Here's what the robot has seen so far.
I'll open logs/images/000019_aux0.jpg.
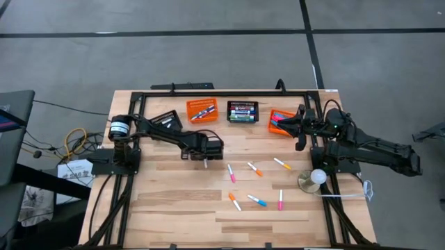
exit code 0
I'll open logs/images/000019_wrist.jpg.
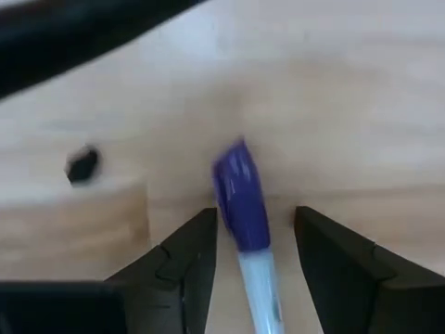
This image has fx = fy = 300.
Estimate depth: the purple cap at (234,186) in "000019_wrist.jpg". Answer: About 0.088 m
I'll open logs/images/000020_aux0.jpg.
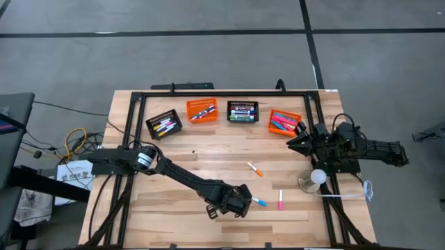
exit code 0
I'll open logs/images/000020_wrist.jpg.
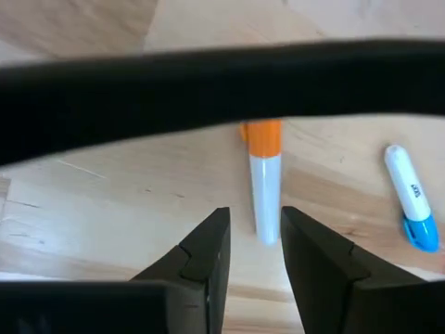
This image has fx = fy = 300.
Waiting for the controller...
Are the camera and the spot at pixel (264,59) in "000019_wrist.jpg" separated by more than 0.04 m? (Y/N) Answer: Y
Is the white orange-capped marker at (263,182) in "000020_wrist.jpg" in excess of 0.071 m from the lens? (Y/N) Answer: Y
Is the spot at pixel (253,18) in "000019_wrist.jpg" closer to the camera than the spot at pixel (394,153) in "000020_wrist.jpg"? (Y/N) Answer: Y
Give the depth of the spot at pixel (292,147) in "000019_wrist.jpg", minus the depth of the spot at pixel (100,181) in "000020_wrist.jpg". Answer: -0.024 m
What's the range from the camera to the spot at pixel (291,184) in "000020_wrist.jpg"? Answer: About 0.138 m
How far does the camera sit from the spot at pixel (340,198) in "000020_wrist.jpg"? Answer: About 0.150 m
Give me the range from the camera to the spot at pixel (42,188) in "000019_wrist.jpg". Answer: About 0.092 m
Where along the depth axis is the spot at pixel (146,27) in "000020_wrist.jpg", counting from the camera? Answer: About 0.094 m
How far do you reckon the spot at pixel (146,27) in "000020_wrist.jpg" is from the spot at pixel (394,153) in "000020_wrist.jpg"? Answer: About 0.120 m
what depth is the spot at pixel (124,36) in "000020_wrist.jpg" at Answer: About 0.094 m
